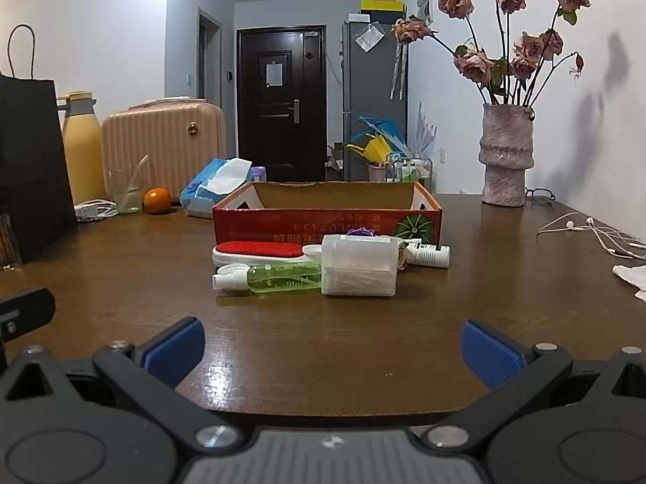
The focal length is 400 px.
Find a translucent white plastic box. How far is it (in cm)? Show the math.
Pixel: (360, 264)
Edges: (320, 264), (398, 267)
Span in the image = sqrt((398 - 320)^2 + (267 - 264)^2) = 78 px
Physical span: about 8.6 cm
Distance from the camera = focal length * physical span / span in the image = 400 * 8.6 / 78 = 44.1 cm
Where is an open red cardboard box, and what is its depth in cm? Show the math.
Pixel: (327, 217)
Edges: (213, 213), (443, 212)
Span in the image = sqrt((443 - 213)^2 + (213 - 212)^2) = 230 px
Physical span: about 32.9 cm
Distance from the camera = focal length * physical span / span in the image = 400 * 32.9 / 230 = 57.2 cm
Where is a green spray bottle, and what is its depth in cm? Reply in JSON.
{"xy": [275, 276], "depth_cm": 44.9}
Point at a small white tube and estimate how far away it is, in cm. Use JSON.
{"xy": [429, 255], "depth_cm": 51.1}
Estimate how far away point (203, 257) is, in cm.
55.9
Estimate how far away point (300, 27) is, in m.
4.655
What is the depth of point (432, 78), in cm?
239.8
